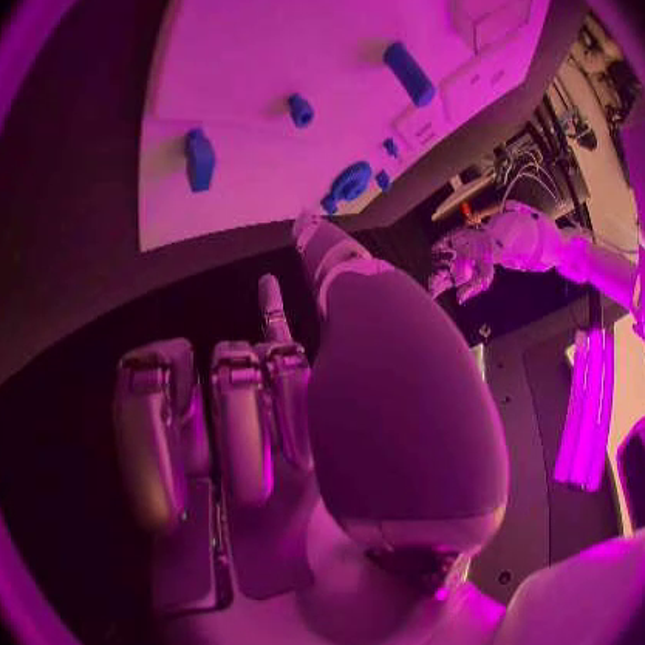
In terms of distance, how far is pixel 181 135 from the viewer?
0.280 feet

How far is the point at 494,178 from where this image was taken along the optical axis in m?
1.045

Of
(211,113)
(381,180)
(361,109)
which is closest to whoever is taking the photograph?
(211,113)

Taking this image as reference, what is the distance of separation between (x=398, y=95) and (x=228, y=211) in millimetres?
182

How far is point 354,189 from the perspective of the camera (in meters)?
0.252

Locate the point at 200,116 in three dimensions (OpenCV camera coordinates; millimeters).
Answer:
(-65, -87, 79)

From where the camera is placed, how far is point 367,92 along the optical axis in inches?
4.68

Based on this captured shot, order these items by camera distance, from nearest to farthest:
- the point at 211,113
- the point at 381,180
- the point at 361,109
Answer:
the point at 211,113 < the point at 361,109 < the point at 381,180

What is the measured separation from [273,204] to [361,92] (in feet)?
0.459

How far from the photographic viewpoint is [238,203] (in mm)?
182

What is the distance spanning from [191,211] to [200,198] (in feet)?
0.046

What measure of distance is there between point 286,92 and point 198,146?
56 mm

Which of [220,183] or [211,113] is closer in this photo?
[211,113]

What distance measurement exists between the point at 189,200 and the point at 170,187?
2.3 cm

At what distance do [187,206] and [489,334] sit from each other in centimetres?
308.2

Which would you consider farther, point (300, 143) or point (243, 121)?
point (300, 143)

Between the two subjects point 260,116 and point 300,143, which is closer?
point 260,116

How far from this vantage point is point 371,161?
24.6 centimetres

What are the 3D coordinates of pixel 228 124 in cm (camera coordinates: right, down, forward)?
(-5.5, -9.2, 9.3)

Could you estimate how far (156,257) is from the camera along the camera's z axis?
0.552 feet

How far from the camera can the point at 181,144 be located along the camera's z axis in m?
0.091

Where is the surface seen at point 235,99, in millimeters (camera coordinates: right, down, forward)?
(-46, -93, 80)

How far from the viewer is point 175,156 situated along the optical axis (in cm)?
9.6
